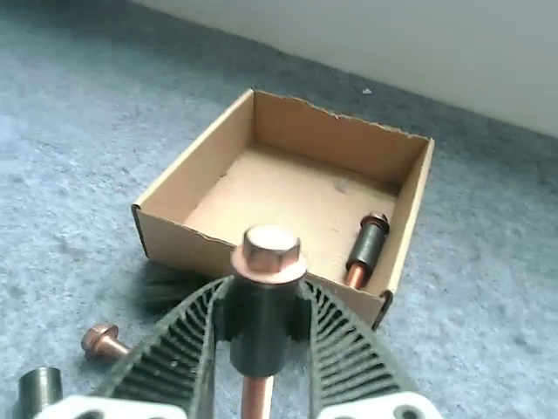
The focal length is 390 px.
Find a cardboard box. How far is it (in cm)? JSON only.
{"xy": [285, 161], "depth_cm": 33.5}
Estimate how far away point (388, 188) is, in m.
0.323
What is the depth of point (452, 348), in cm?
22.8
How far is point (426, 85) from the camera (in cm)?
43.5
